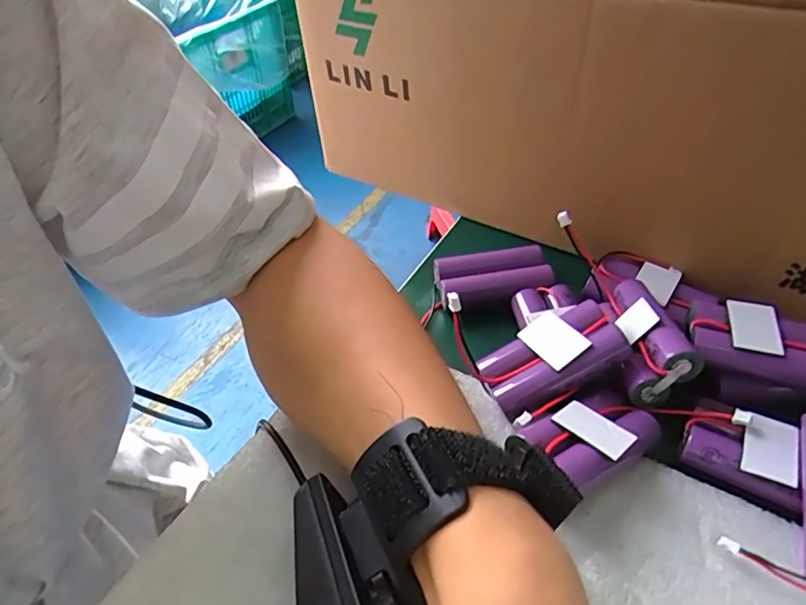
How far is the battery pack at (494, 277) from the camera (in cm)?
32.1
